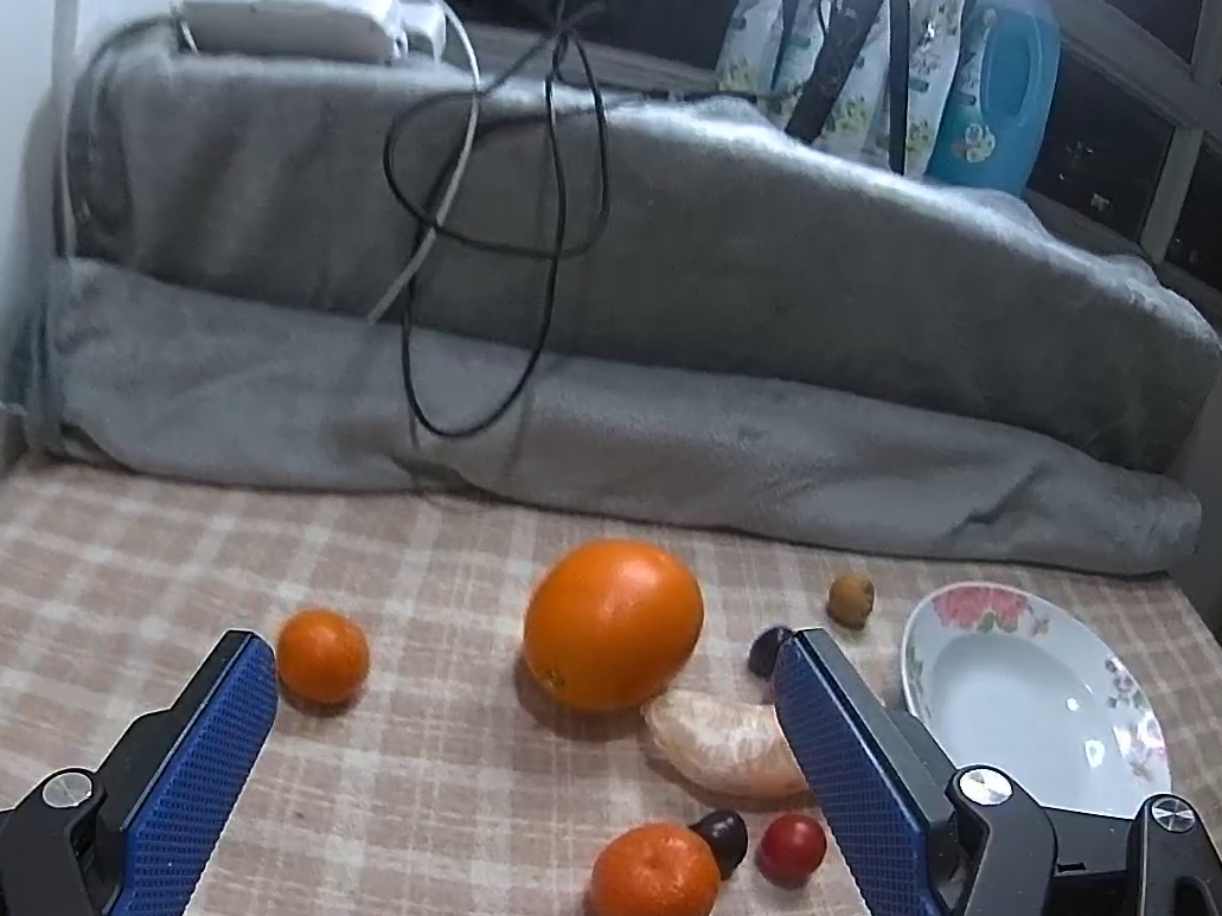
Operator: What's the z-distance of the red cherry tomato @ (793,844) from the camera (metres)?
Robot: 0.217 m.
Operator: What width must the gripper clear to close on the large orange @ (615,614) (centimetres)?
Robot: 6.1 cm.
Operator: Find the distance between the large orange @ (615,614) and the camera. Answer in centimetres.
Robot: 25.2 cm.
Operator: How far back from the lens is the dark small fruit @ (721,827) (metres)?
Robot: 0.223 m.
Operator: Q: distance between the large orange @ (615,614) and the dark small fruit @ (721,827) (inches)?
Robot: 3.4 in.
